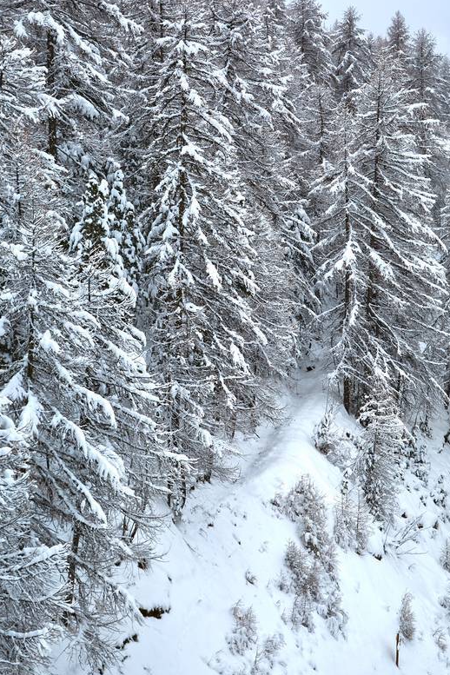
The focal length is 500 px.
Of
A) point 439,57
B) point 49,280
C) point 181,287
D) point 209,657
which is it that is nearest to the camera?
point 49,280

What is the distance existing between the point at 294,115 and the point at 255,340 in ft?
49.5

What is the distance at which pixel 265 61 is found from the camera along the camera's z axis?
71.4 ft

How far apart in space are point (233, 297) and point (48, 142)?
305 inches

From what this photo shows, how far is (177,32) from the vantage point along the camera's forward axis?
13.9 metres

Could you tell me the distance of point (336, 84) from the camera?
38517mm

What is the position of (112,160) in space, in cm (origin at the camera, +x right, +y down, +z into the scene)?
(-344, -544, 1503)

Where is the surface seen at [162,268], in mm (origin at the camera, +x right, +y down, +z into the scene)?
(-1806, -2019, 14301)

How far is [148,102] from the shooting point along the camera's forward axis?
1498 cm

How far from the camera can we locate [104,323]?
8.98 meters

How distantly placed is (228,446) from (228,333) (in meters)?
3.39

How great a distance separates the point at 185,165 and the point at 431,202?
11075mm

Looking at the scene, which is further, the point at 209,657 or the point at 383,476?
the point at 383,476

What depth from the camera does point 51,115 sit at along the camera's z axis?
43.9 ft

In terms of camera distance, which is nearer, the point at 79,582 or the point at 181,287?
the point at 79,582

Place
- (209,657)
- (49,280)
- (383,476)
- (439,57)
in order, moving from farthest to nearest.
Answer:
(439,57)
(383,476)
(209,657)
(49,280)

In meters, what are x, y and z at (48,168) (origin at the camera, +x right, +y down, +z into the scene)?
(-4.65, -4.48, 13.04)

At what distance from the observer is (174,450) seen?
1206cm

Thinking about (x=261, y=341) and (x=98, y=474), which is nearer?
(x=98, y=474)

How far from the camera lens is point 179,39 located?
549 inches

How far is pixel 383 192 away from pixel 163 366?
1263 centimetres

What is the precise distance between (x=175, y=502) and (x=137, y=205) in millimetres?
9171

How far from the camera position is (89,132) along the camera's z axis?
16.8 meters
